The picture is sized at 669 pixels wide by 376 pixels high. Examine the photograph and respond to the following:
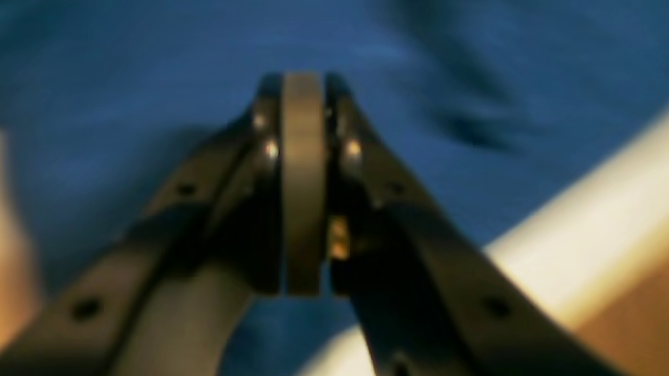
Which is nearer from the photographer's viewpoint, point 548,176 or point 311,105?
point 311,105

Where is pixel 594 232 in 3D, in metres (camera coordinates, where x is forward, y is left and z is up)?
(0.179, -0.084, -0.014)

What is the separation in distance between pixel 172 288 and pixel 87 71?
99mm

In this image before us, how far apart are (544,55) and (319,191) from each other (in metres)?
0.11

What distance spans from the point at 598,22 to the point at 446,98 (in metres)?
0.06

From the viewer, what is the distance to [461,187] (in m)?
0.17

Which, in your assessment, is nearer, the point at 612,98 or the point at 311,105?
the point at 311,105

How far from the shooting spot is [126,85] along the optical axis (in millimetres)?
145

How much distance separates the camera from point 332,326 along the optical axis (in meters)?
0.16

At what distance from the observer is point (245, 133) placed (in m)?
0.10

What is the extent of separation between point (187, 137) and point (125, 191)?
0.075 ft

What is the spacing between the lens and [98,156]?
141mm

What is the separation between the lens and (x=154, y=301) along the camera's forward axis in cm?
6.5

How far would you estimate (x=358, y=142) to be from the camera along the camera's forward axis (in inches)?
3.79

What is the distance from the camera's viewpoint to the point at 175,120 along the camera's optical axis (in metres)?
0.15

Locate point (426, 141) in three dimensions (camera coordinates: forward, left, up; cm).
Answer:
(16.4, -2.8, 1.5)

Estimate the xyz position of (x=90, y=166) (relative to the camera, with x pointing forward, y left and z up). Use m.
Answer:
(0.141, 0.068, 0.006)

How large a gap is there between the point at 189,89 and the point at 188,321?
8.8 cm

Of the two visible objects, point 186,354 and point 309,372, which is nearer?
point 186,354

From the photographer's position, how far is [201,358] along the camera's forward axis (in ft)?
0.28

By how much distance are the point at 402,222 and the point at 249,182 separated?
2.9 centimetres
